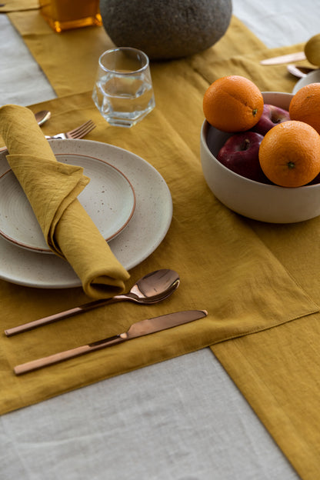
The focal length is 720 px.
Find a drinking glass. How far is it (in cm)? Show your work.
Pixel: (124, 86)
Opposite edges: (123, 47), (125, 126)
Size in pixels = sqrt((125 - 123)^2 + (126 - 47)^2) = 79 px
Physical size ≈ 11.4 cm
Distance = focal length * physical size / size in pixels = 720 * 11.4 / 79 = 103.9 cm
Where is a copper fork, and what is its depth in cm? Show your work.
Pixel: (75, 131)
Opposite edges: (47, 139), (95, 125)
Size in pixels = sqrt((95 - 47)^2 + (139 - 125)^2) = 50 px
Physical size ≈ 6.8 cm
Distance = focal length * physical size / size in pixels = 720 * 6.8 / 50 = 97.9 cm
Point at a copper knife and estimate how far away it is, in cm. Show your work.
Pixel: (117, 339)
Opposite edges: (14, 370), (205, 310)
Size in pixels = sqrt((205 - 14)^2 + (370 - 310)^2) = 200 px
Physical size ≈ 21.1 cm
Distance = focal length * physical size / size in pixels = 720 * 21.1 / 200 = 76.0 cm
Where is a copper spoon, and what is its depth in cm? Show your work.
Pixel: (137, 295)
Opposite edges: (6, 333), (178, 279)
Size in pixels = sqrt((178 - 6)^2 + (333 - 279)^2) = 180 px
Physical size ≈ 19.8 cm
Distance = focal length * physical size / size in pixels = 720 * 19.8 / 180 = 79.2 cm
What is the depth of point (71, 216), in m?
0.782
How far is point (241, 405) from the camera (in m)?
0.719
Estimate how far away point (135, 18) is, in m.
1.090
